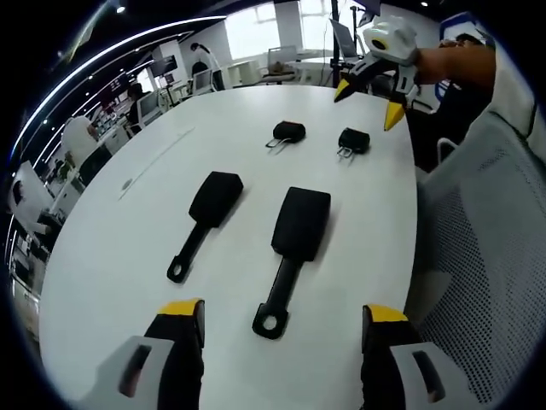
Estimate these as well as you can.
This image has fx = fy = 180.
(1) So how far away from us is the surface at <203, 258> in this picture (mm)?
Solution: 193
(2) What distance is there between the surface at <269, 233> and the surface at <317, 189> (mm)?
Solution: 90
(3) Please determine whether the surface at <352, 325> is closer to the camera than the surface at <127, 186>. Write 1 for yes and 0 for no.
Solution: 1
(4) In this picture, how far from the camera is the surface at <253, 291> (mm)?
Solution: 166
